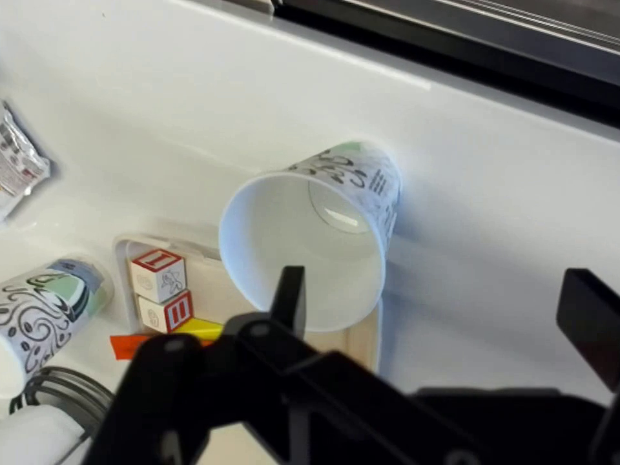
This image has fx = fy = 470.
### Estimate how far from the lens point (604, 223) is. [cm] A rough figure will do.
28

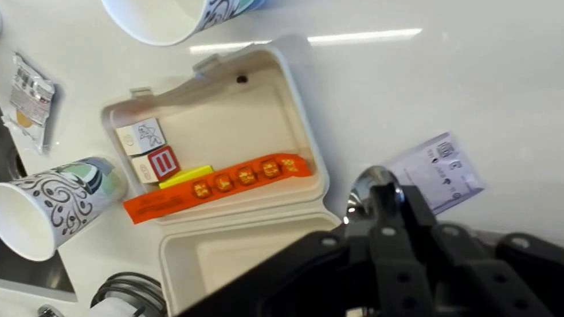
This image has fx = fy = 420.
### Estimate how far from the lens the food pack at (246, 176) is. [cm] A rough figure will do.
42

